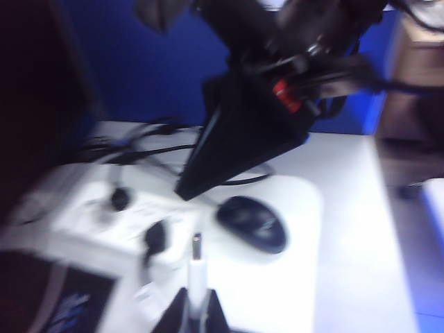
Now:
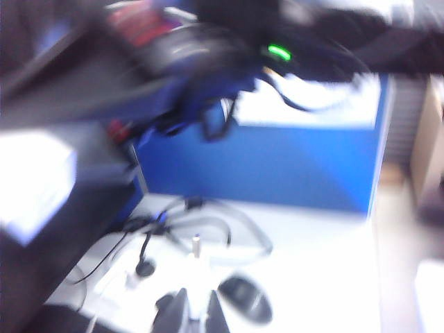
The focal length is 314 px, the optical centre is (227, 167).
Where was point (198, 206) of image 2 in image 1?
[173, 130]
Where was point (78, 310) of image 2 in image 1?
[33, 254]
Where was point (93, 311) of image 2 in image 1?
[55, 253]
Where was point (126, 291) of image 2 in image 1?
[99, 227]
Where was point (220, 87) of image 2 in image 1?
moved
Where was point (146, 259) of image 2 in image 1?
[121, 187]
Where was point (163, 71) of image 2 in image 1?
moved
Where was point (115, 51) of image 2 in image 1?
moved
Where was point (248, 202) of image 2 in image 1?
hidden
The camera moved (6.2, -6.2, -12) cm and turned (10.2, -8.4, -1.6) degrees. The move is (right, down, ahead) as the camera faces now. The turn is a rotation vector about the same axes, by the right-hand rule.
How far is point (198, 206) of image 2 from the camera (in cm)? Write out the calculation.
In image 1: (173, 130)
Lens distortion: small
Without the rotation = (173, 130) rotated by (-10.2, 8.4, 1.6) degrees = (220, 185)
Shift in x = 220 − 198 = 22 px
Pixels from centre = 220 − 227 = -7 px
Depth = (focal length × move right − pixels from centre × move ahead) ÷ shift = (314 × 6.2 − (-7) × (-12)) ÷ 22 = (1946.8 − 84) ÷ 22 = 1862.8 ÷ 22 = 84.7 cm
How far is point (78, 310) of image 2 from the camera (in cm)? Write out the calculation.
In image 1: (33, 254)
Lens distortion: small
Without the rotation = (33, 254) rotated by (-10.2, 8.4, 1.6) degrees = (79, 304)
Shift in y = 304 − 310 = -6 px, too small to triangulate
Depth ≈ 56.0 cm
